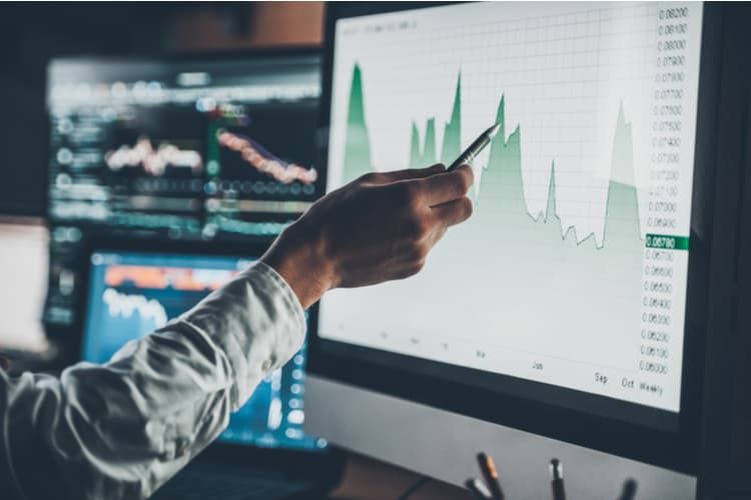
Euclidean the spot at pixel column 139, row 251–the black pen seen at column 476, row 147 - 54.7 centimetres
the spot at pixel column 376, row 247–the spot at pixel column 268, row 351 distance - 13.2 centimetres
the black pen seen at column 476, row 147 z distance from camera - 98.5 centimetres
measured depth of the spot at pixel column 718, row 140 - 85.7 centimetres
